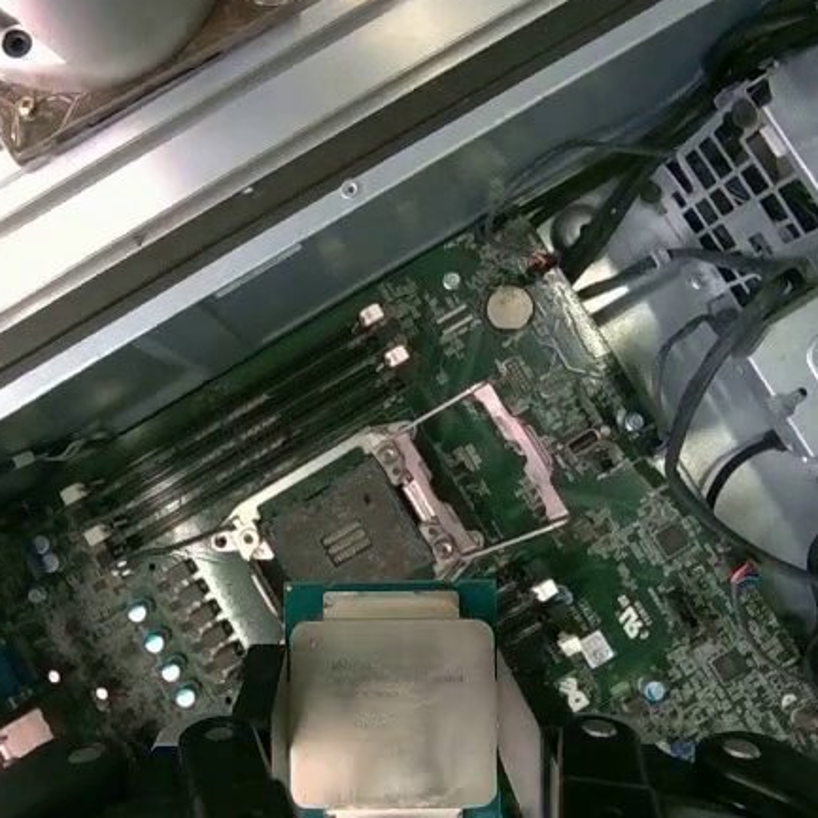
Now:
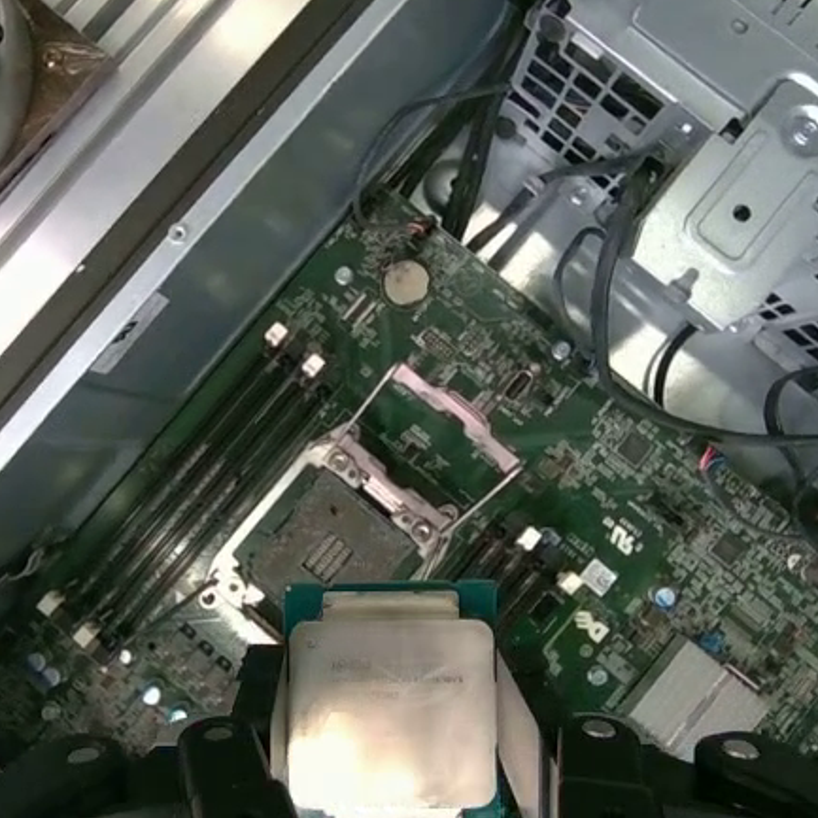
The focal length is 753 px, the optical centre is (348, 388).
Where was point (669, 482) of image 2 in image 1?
[694, 583]
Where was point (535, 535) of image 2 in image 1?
[552, 589]
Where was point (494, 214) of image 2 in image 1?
[611, 271]
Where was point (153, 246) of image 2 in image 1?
[322, 193]
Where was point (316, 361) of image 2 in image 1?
[400, 353]
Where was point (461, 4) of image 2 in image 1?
[665, 62]
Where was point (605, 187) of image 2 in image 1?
[728, 282]
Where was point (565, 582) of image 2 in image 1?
[566, 643]
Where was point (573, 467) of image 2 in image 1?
[607, 537]
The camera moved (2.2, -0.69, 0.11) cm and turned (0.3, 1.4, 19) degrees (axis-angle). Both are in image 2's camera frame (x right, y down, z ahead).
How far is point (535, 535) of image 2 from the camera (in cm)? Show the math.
In image 1: (552, 589)
Lens distortion: small
Corrected for the turn = (552, 589) rotated by (-0.3, -1.4, -19) degrees = (587, 518)
Parallax in x = 587 − 535 = 52 px
Pixels from centre = 587 − 348 = 239 px
Depth = (focal length × move right − pixels from centre × move ahead) ÷ parallax = (753 × 2.2 − 239 × 0.11) ÷ 52 = (1656.6 − 26.29) ÷ 52 = 1630.31 ÷ 52 = 31.4 cm
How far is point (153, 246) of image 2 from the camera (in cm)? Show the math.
In image 1: (322, 193)
Lens distortion: small
Corrected for the turn = (322, 193) rotated by (-0.3, -1.4, -19) degrees = (242, 219)
Parallax in x = 242 − 153 = 89 px
Pixels from centre = 242 − 348 = -106 px
Depth = (focal length × move right − pixels from centre × move ahead) ÷ parallax = (753 × 2.2 − (-106) × 0.11) ÷ 89 = (1656.6 − (-11.66)) ÷ 89 = 1668.26 ÷ 89 = 18.7 cm
